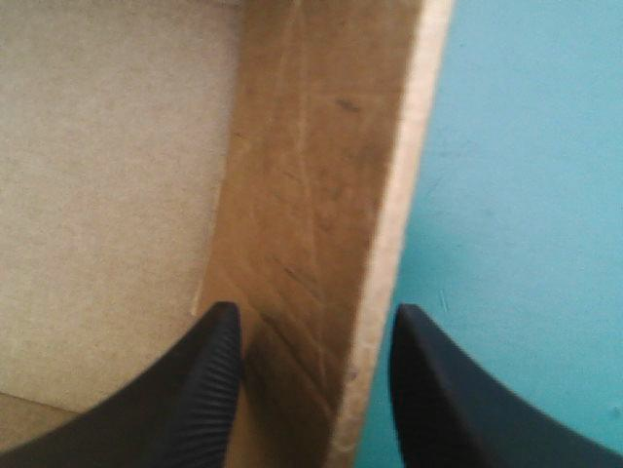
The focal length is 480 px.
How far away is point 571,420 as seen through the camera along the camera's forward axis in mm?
180

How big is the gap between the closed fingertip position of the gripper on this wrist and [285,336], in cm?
1.7

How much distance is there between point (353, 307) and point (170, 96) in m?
0.127

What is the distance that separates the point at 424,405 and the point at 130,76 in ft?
0.498

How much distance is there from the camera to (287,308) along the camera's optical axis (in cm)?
10.8

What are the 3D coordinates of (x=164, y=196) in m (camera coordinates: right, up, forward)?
(-0.054, 0.006, 0.180)

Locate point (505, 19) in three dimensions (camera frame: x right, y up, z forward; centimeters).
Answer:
(6.9, 6.8, 17.2)

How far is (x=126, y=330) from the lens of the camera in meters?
0.188

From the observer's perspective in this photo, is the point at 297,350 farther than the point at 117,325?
No

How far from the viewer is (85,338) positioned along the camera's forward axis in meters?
0.189

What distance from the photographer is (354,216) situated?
0.086 metres

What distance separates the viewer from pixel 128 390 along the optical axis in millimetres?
79

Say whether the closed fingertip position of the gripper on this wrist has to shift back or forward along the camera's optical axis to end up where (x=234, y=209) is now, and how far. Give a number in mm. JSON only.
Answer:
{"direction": "forward", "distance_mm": 36}

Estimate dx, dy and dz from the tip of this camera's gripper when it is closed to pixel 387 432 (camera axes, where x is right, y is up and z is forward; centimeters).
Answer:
(2.9, -5.4, 6.6)

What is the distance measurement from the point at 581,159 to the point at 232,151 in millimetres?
124

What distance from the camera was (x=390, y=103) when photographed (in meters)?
0.080

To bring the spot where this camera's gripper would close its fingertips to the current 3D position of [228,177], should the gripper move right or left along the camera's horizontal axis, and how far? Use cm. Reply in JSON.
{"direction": "left", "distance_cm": 3.0}

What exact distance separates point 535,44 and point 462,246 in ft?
0.248

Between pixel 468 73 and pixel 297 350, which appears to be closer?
pixel 297 350

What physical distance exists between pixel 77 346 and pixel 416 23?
177 mm

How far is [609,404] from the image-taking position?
17.8cm

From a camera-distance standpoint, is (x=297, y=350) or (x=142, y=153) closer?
(x=297, y=350)

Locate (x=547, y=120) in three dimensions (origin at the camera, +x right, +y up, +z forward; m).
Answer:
(0.084, 0.032, 0.172)

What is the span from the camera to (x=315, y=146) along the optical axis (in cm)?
10.5

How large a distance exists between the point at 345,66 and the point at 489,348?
0.429ft
